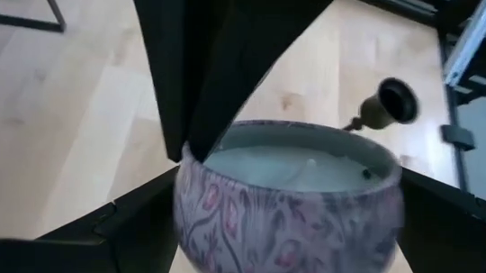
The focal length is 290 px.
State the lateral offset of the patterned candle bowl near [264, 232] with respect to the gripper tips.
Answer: 0.8 cm left.
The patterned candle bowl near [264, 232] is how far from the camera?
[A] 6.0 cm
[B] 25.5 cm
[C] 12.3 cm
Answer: A
